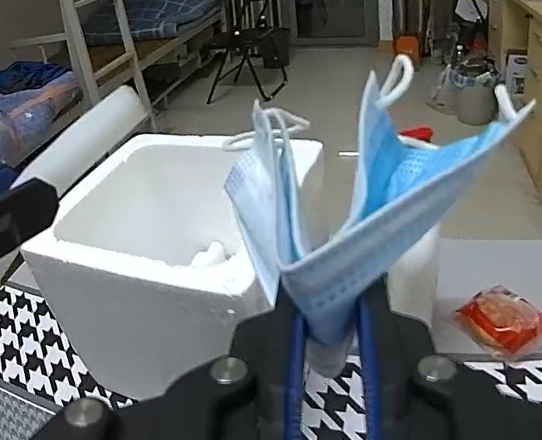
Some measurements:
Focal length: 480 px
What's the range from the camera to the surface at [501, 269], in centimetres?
43.9
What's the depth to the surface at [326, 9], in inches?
141.3
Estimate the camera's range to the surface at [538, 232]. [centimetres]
156.8
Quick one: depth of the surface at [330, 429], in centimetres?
33.1
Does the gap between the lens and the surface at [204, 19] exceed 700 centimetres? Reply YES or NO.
NO.
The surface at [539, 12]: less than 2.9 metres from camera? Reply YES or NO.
YES.
